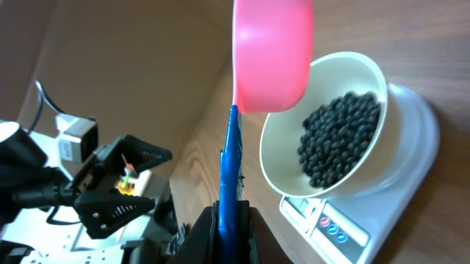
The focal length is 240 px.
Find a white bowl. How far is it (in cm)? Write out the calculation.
Position in the image: (345, 72)
Edges: (264, 125), (399, 125)
Size in the image = 399 − 264 = 135 px
Actual size ≈ 16.1 cm
Distance = focal length × actual size / size in the image = 240 × 16.1 / 135 = 28.6 cm
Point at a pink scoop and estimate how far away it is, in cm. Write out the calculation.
Position in the image: (273, 22)
Edges: (233, 56), (311, 56)
Size in the image = 311 − 233 = 78 px
Actual size ≈ 3.7 cm
Distance = focal length × actual size / size in the image = 240 × 3.7 / 78 = 11.4 cm
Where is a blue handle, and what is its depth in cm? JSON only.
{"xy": [230, 153], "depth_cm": 8.9}
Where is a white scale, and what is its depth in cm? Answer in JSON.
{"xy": [345, 224], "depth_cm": 26.8}
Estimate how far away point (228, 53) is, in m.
0.975
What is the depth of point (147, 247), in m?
0.515
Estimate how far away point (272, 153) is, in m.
0.323
